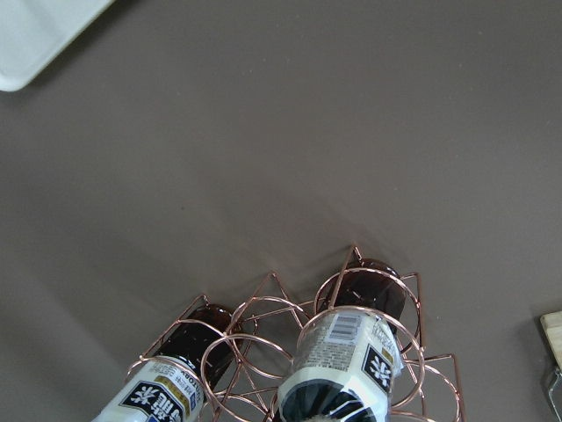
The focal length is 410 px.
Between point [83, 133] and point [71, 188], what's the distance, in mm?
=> 66 millimetres
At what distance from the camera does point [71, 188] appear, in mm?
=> 406 millimetres
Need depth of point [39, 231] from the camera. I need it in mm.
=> 443 millimetres
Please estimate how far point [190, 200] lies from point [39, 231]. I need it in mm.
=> 190 millimetres
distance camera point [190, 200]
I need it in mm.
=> 385 millimetres
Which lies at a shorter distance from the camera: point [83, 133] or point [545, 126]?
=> point [545, 126]
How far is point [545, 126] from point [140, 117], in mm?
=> 321 millimetres
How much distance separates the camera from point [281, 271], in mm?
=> 402 millimetres
